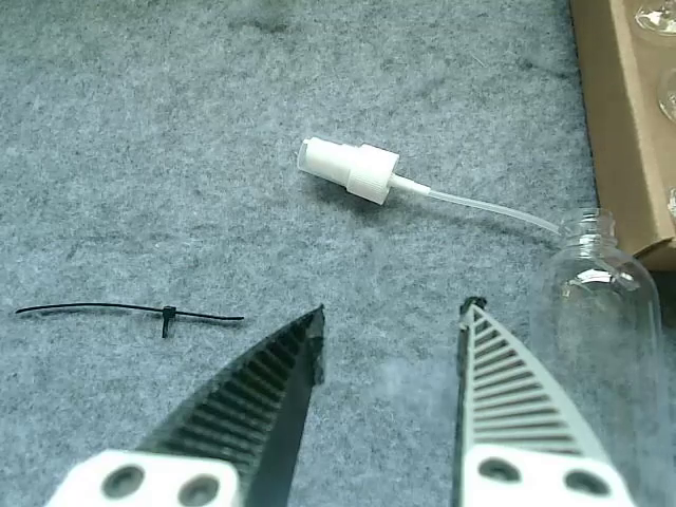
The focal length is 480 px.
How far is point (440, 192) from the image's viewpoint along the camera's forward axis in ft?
0.692

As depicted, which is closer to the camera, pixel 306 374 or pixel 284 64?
pixel 306 374

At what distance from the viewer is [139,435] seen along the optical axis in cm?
20.3

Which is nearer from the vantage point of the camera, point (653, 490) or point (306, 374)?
point (306, 374)

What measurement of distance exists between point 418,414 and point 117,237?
160 mm

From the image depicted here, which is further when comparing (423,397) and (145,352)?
(145,352)

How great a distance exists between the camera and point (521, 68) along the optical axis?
0.733 feet

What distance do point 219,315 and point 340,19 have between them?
160 millimetres

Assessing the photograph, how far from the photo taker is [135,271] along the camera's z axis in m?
0.223

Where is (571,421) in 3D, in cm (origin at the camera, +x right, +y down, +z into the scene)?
(4.3, 3.1, 8.7)

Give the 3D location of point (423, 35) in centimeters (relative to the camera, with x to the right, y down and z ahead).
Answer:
(4.2, -10.7, 23.5)

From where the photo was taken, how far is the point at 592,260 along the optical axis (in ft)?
0.555

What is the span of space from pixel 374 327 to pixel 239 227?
0.256ft

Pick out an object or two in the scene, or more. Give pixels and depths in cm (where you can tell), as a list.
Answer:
- brown cardboard box (614, 117): 18.1 cm
- black cable tie (169, 313)
- clear plastic bottle (596, 288)
- worktop (160, 160): 23.7 cm

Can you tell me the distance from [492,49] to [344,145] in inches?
3.33

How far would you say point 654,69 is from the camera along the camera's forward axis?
0.700ft

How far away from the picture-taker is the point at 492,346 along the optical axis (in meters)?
0.113

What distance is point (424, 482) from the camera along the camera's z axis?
183 millimetres
